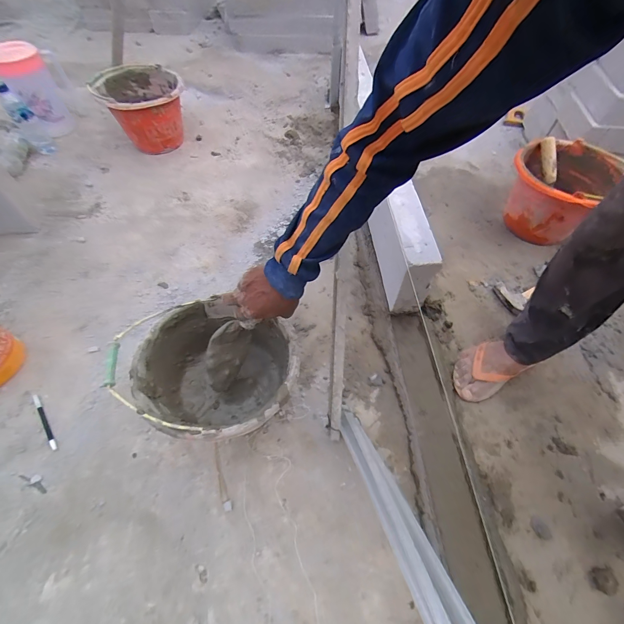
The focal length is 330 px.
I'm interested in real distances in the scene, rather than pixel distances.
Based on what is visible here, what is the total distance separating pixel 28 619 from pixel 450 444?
801 millimetres

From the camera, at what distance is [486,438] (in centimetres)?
69.4

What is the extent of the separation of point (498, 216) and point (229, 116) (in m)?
1.163

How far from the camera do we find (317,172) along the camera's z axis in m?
1.211

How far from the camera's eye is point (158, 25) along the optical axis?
190.3 centimetres

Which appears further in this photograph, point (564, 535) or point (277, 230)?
point (277, 230)

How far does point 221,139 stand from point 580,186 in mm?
1253

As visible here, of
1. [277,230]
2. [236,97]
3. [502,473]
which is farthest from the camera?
[236,97]

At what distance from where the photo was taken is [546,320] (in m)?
0.605

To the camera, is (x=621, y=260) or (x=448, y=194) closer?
(x=621, y=260)

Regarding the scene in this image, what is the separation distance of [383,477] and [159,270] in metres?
0.796

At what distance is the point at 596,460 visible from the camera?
0.678 meters

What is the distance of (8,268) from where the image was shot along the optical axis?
3.138 feet

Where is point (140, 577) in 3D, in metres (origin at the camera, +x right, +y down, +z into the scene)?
(-0.298, 0.461, 0.568)

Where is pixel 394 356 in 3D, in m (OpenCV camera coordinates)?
(0.194, 0.103, 0.768)

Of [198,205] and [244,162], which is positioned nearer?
[198,205]

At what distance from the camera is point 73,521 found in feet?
2.021

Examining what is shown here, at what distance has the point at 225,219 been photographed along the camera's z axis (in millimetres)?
1077

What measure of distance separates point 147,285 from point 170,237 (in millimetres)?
189

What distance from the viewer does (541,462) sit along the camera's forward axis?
0.670m

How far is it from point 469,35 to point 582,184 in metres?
1.063

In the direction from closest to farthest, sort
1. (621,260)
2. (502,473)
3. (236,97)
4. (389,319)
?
(621,260)
(502,473)
(389,319)
(236,97)

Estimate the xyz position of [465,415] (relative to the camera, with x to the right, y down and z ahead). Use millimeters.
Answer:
(335, 226, 713)
